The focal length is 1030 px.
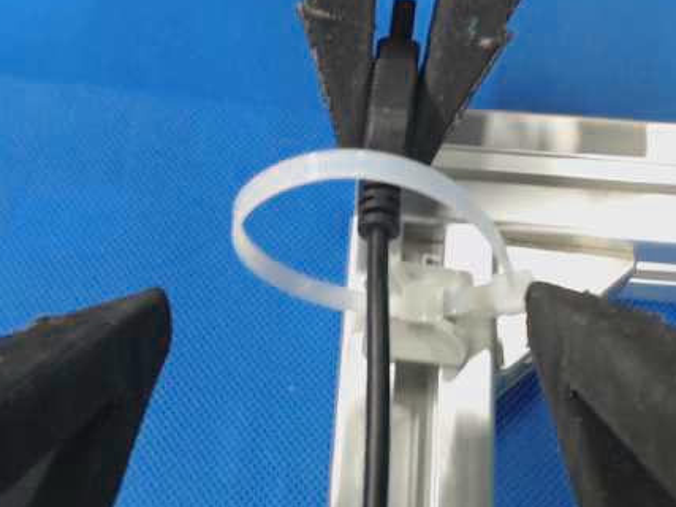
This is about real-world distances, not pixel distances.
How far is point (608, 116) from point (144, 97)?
111mm

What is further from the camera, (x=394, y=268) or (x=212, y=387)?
(x=212, y=387)

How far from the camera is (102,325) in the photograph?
13.2 centimetres

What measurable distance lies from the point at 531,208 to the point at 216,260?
0.070 metres

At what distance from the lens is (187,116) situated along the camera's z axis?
0.244 metres

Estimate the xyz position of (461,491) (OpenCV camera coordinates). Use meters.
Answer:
(0.021, 0.041, 0.177)

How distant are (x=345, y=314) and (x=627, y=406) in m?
0.085

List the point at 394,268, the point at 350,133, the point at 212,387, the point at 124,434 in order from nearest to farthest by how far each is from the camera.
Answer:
1. the point at 124,434
2. the point at 350,133
3. the point at 394,268
4. the point at 212,387

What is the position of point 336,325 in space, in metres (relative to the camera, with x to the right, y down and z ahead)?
(0.000, 0.015, 0.220)

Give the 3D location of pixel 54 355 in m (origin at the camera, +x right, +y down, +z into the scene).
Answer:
(-0.032, 0.012, 0.117)

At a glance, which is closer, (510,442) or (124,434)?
(124,434)

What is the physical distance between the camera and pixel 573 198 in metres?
0.203

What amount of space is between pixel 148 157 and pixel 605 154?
0.103 m

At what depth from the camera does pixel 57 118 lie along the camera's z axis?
9.58 inches

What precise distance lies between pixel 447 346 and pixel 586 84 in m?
0.096

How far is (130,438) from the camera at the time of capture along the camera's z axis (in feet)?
0.484

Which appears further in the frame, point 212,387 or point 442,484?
point 212,387

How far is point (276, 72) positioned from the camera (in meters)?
0.250

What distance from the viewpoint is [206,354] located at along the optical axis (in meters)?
0.216

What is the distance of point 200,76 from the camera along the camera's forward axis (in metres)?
0.249

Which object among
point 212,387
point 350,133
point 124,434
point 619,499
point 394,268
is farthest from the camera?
point 212,387

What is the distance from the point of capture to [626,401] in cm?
11.3

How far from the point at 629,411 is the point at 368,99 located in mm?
69
